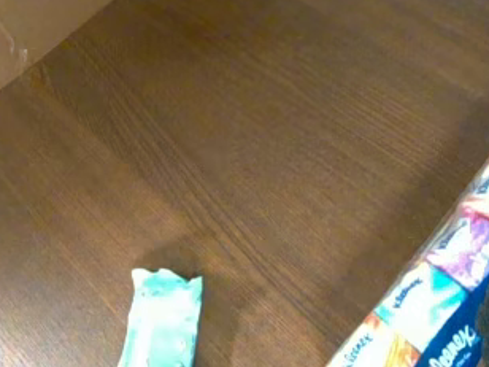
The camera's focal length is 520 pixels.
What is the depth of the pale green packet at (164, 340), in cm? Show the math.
Actual size ≈ 5.3 cm
Opposite edges: (127, 335), (195, 346)
Apparent size = √((195 - 127)² + (346 - 335)²) = 69 px
Depth = focal length × actual size / apparent size = 520 × 5.3 / 69 = 39.9 cm
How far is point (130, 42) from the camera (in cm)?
61.4
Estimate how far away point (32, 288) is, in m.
0.467
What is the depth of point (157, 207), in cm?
49.0
